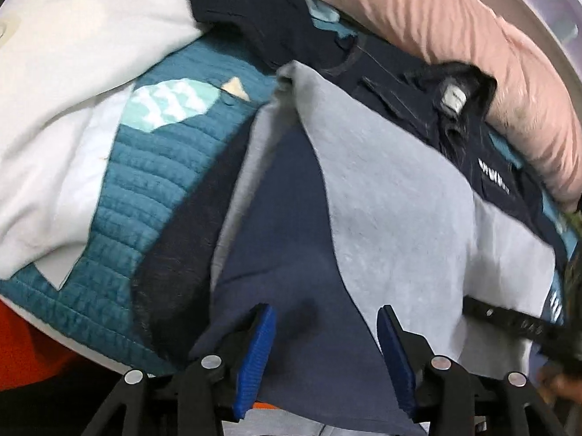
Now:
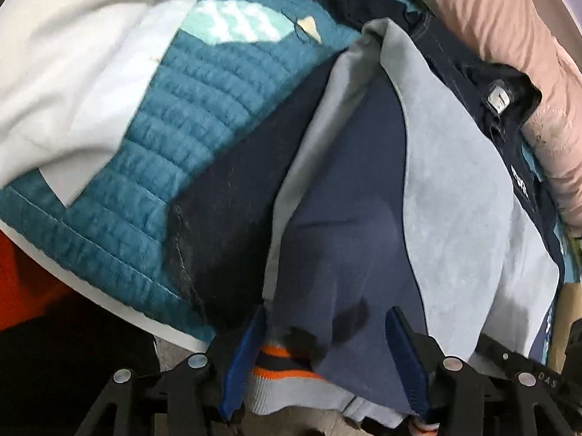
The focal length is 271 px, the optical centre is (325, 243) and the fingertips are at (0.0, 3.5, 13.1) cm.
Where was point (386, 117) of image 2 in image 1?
[299, 163]
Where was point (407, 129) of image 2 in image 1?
[323, 169]
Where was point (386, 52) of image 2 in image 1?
[297, 96]
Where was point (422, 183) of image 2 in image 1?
[350, 216]
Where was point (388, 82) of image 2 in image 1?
[300, 126]
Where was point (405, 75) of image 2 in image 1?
[316, 114]
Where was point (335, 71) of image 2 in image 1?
[254, 128]
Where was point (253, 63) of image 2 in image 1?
[183, 142]
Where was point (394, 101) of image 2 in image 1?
[306, 145]
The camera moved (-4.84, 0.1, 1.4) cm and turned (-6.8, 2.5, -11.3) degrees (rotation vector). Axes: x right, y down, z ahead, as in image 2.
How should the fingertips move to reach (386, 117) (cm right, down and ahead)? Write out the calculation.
In image 1: (299, 163)
Lens distortion: too large to triangulate
Estimated depth ~ 14.2 cm
Right of the camera ~ 3.5 cm
Down from the camera ~ -7.3 cm
From the fingertips = (right, down, depth) - fingertips = (3.5, -7.3, 14.2) - (0.0, 3.5, 13.1) = (3.5, -10.8, 1.1) cm
If I closed now, would that point be between the fingertips? no
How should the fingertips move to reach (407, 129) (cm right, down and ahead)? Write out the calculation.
In image 1: (323, 169)
Lens distortion: too large to triangulate
Estimated depth ~ 14.8 cm
Right of the camera ~ 4.9 cm
Down from the camera ~ -6.9 cm
From the fingertips = (right, down, depth) - fingertips = (4.9, -6.9, 14.8) - (0.0, 3.5, 13.1) = (4.9, -10.4, 1.7) cm
If I closed now, would that point be between the fingertips? no
